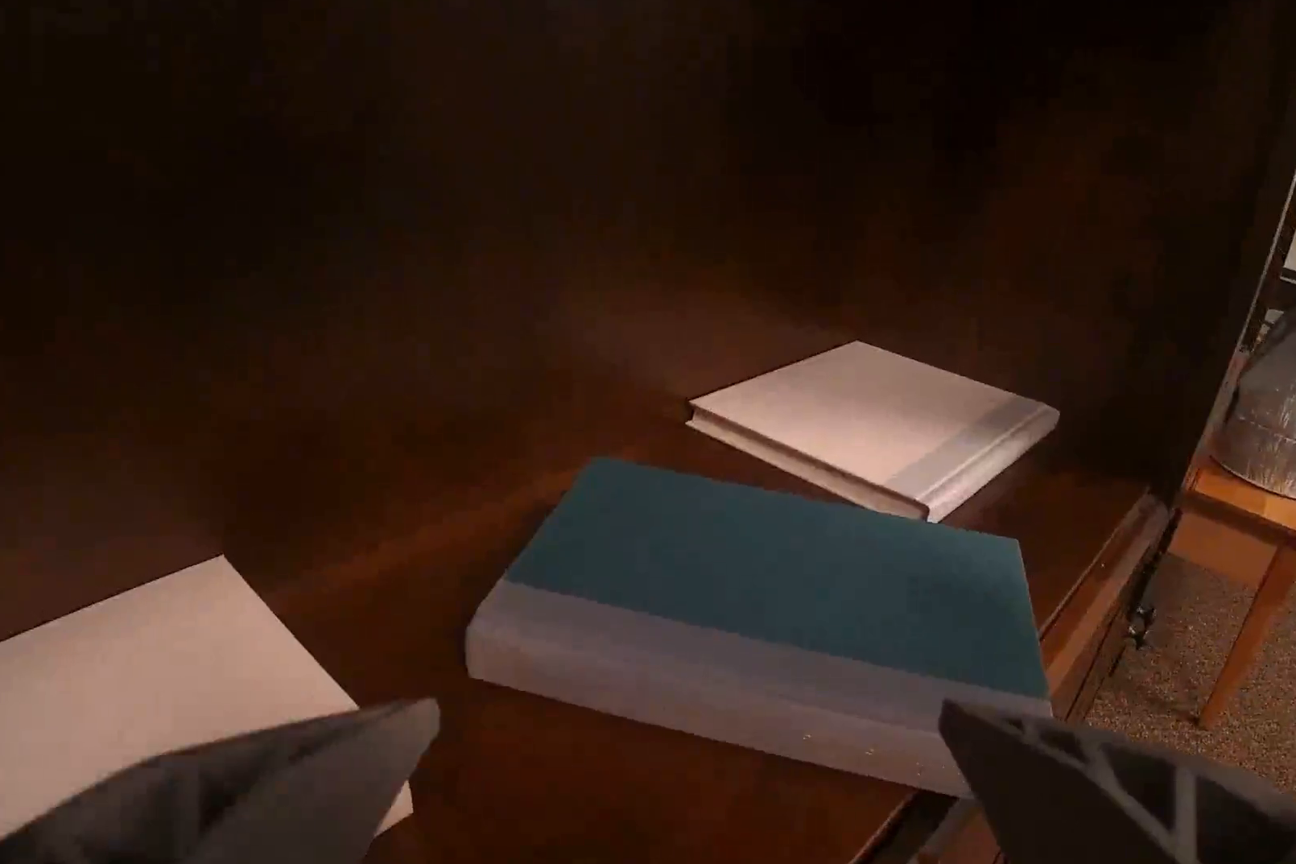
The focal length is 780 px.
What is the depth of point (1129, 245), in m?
0.542
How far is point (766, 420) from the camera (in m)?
0.550
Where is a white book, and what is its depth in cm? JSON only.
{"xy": [877, 427], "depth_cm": 55.7}
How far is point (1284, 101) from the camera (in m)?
0.434
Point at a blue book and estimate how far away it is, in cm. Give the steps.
Location: (798, 627)
Endpoints: (510, 567), (1046, 680)
Apparent size = √((1046 − 510)² + (680 − 567)²) = 548 px
Physical size ≈ 23.9 cm
Depth = focal length × physical size / apparent size = 780 × 23.9 / 548 = 34.0 cm
